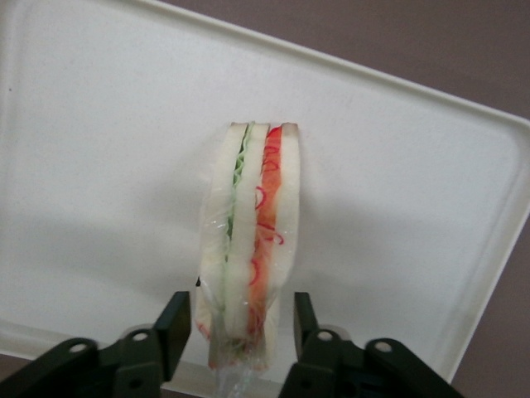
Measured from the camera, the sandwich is 15.8 centimetres away.
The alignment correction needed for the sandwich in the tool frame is 0.3 centimetres right and 3.4 centimetres up.
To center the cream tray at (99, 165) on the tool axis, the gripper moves 10.5 centimetres left and 6.8 centimetres up.
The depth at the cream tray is 22.4 centimetres.
